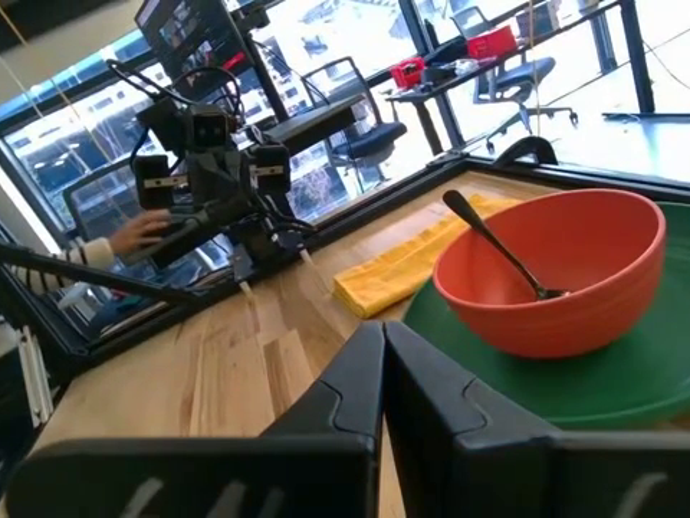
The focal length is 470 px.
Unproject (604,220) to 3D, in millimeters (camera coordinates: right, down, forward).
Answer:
(197, -29, 355)

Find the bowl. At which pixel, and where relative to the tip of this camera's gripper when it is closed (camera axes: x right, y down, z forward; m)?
(549, 274), offset (0.163, -0.006, 0.286)

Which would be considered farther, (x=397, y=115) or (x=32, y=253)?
(x=397, y=115)

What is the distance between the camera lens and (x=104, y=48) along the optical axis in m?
3.405

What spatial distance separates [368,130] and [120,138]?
1946mm

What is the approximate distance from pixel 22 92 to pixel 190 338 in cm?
364.6

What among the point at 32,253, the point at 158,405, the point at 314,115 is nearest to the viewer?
the point at 158,405

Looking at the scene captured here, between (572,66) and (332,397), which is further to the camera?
(572,66)

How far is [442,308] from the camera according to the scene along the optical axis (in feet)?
1.403

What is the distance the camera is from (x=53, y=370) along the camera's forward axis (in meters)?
0.746

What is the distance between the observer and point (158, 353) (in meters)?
0.700

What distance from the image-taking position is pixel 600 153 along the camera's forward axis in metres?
3.040

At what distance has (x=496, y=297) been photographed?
1.273 ft

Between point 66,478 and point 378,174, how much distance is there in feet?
12.361

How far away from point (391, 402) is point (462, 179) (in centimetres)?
75.9

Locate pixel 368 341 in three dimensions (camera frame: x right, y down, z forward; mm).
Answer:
(5, 16, 92)

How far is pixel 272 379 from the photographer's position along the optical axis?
49.1 centimetres

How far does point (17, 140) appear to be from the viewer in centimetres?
339.8
